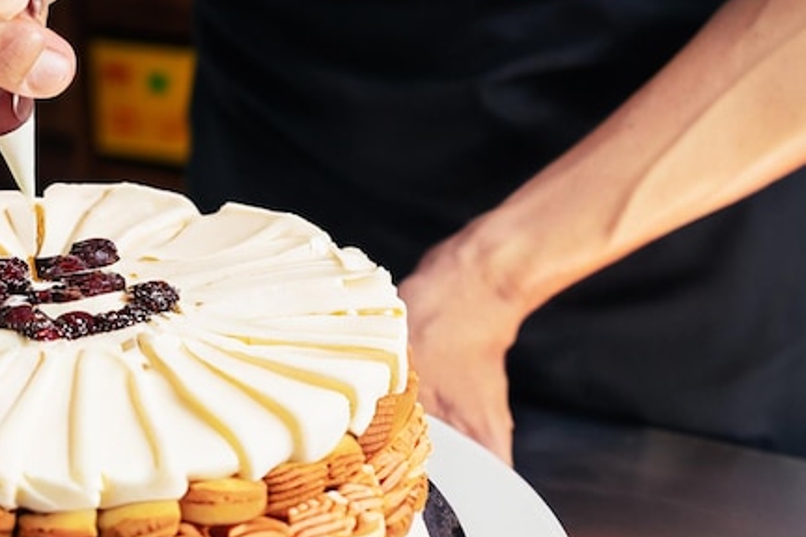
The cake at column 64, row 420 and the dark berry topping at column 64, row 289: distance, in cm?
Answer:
8.1 cm.
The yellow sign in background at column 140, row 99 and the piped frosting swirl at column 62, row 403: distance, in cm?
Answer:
108.8 cm.
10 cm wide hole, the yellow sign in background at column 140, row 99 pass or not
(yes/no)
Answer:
Yes.
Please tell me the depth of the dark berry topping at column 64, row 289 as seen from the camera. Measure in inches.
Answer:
28.0 in.
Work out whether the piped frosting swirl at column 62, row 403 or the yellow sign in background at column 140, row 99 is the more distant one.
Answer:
The yellow sign in background.
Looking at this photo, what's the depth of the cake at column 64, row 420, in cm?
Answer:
63.9 cm.
